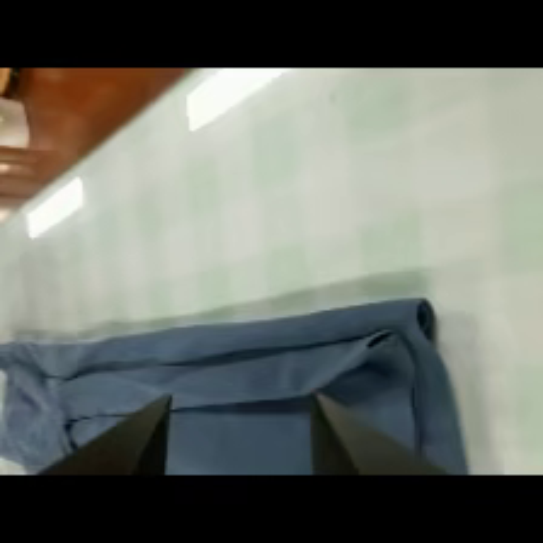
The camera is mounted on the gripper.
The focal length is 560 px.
**depth of pixel 359,103
Answer in centimetres.**
Approx. 29.9 cm.

**Between pixel 437,350 and pixel 110,265, what's the distance? Answer in centimetres.**
Approx. 34.6 cm.

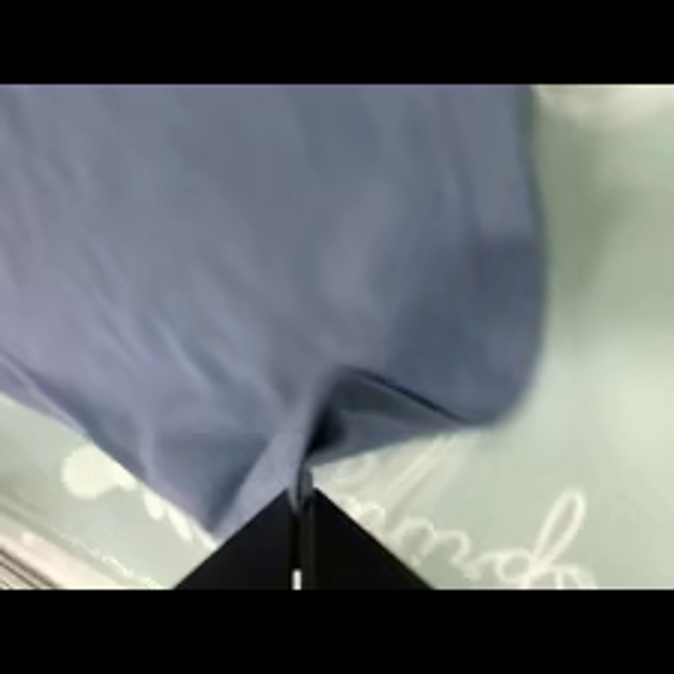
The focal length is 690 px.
**depth of pixel 335,519
Answer in centimetres.**
Approx. 16.9 cm.

**Between pixel 326,534 and pixel 522,115, what's the distance? Answer in centimetres.**
Approx. 10.1 cm.

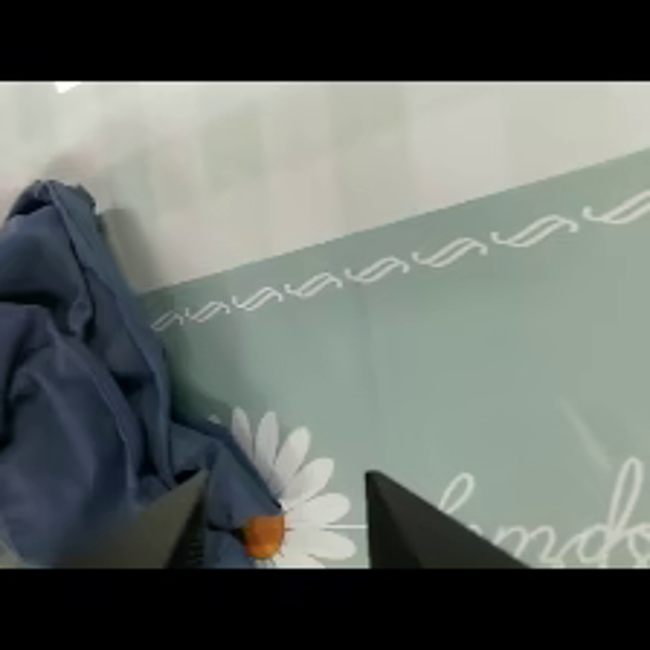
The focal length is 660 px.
**depth of pixel 233,419
Answer in centimetres.**
Approx. 35.3 cm.

**Between pixel 648,430 and pixel 233,419, what's the distance? Answer in centimetres.**
Approx. 19.4 cm.

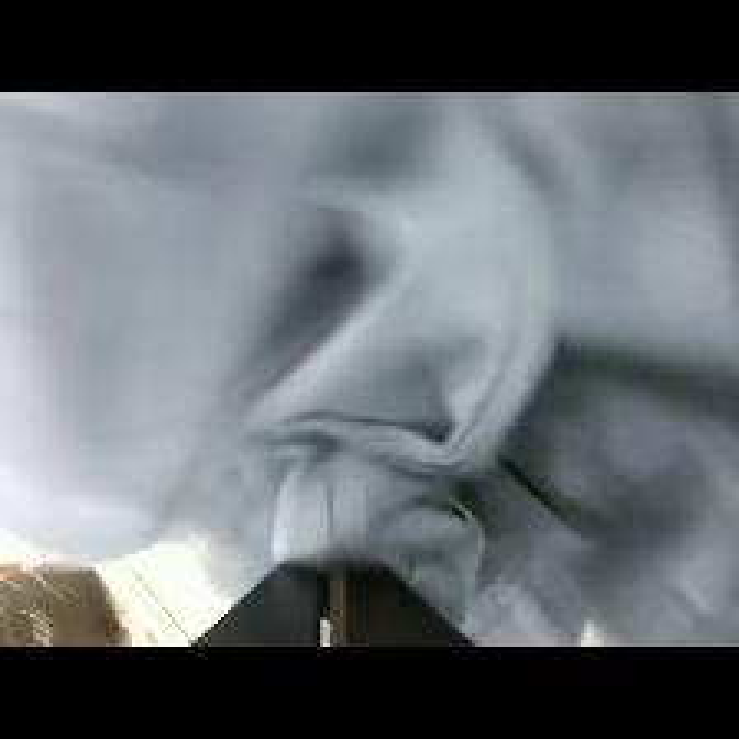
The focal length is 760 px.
**depth of pixel 315,595
Answer in centimetres.**
Approx. 15.7 cm.

**Between pixel 367,598 and pixel 315,595, what's the distance? Answer in centimetres.**
Approx. 1.2 cm.

